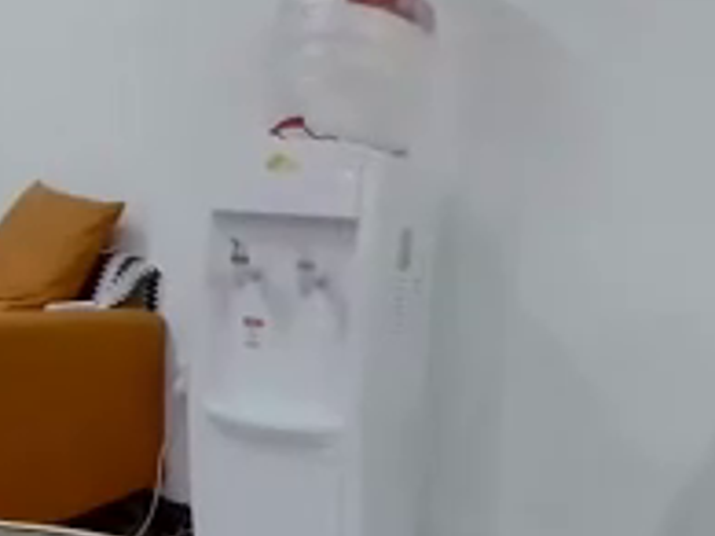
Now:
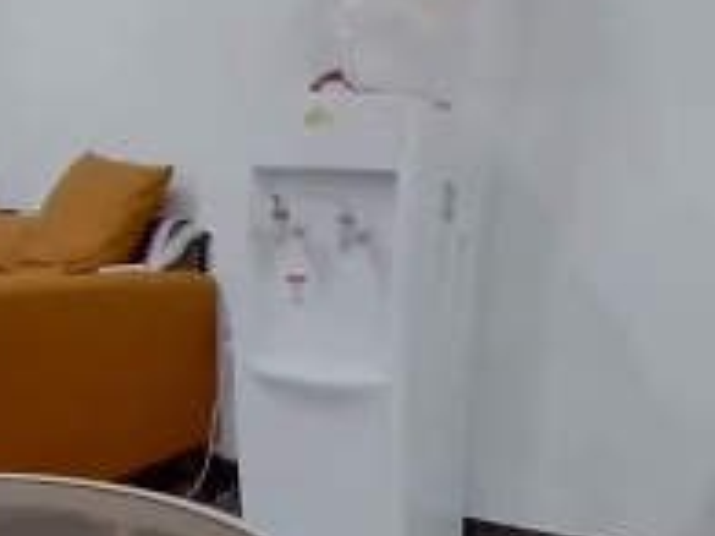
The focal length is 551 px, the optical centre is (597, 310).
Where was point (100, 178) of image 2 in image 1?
[50, 210]
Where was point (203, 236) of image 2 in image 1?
[153, 274]
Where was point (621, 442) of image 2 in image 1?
[573, 482]
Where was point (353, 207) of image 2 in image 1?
[313, 253]
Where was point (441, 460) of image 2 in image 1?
[396, 503]
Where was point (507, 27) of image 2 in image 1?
[464, 77]
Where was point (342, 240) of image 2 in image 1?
[301, 285]
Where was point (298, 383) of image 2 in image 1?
[255, 427]
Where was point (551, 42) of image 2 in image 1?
[506, 93]
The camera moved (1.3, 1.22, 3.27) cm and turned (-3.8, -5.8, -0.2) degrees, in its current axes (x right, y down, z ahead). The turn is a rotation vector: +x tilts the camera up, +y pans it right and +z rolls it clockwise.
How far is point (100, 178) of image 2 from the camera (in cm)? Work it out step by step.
In image 1: (50, 210)
Lens distortion: too large to triangulate
Depth by eye ≈ 106.5 cm
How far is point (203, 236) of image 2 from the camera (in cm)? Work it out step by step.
In image 1: (153, 274)
Lens distortion: too large to triangulate
Depth by eye ≈ 112.3 cm
